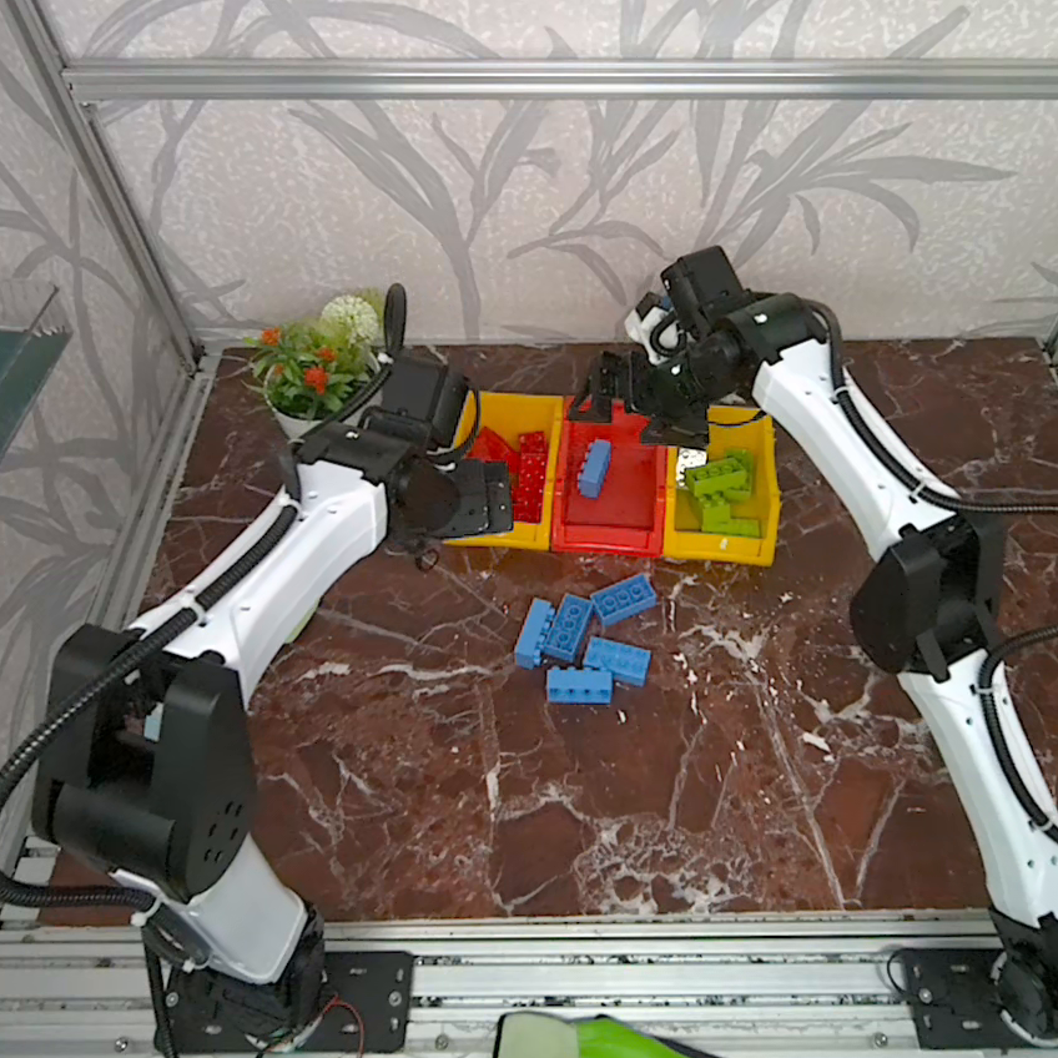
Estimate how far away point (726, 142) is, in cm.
104.5
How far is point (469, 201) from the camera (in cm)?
110.2
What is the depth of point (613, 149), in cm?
105.3
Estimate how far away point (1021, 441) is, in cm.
113.6
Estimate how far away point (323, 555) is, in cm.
56.5
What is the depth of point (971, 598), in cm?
67.7
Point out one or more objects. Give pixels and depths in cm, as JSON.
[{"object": "green lego brick", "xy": [721, 483], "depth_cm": 104.3}, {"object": "blue lego brick", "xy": [539, 611], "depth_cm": 95.1}, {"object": "blue lego brick", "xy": [629, 664], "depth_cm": 93.2}, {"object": "blue lego brick", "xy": [579, 685], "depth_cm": 90.6}, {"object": "green lego brick", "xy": [718, 519], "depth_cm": 102.8}, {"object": "blue lego brick", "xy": [620, 603], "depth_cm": 96.6}]
